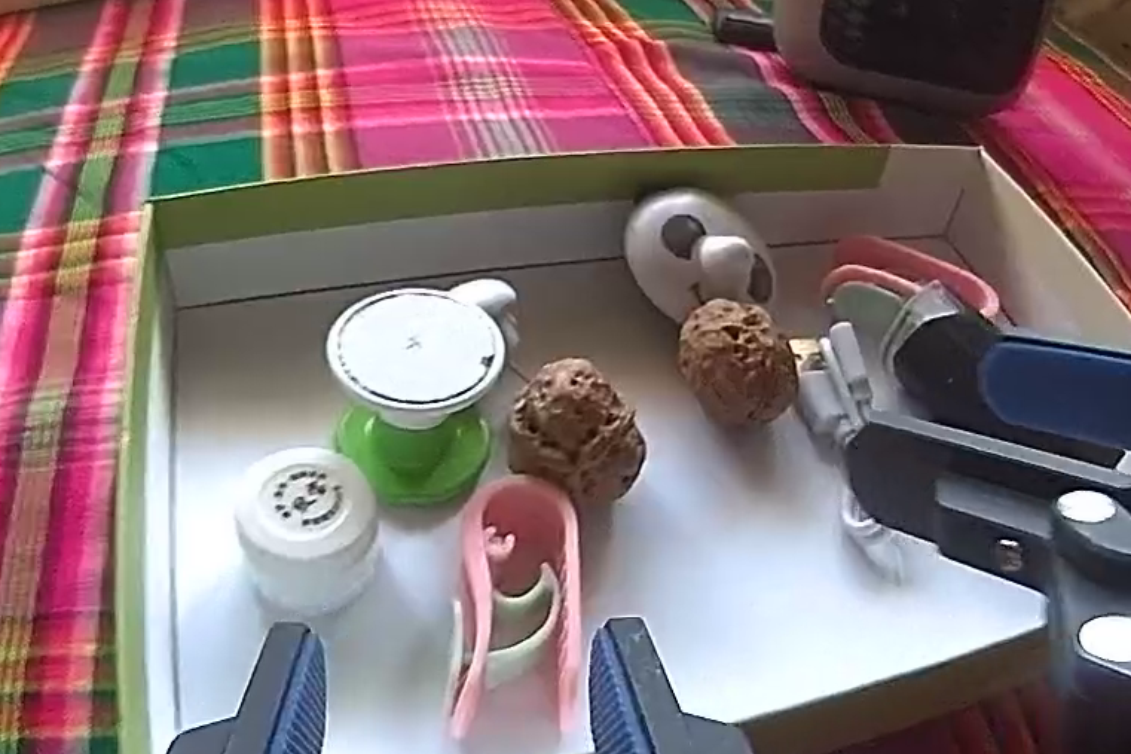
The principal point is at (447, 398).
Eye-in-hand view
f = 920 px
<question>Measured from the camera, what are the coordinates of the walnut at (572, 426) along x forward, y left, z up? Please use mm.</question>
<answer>(172, -23, -2)</answer>
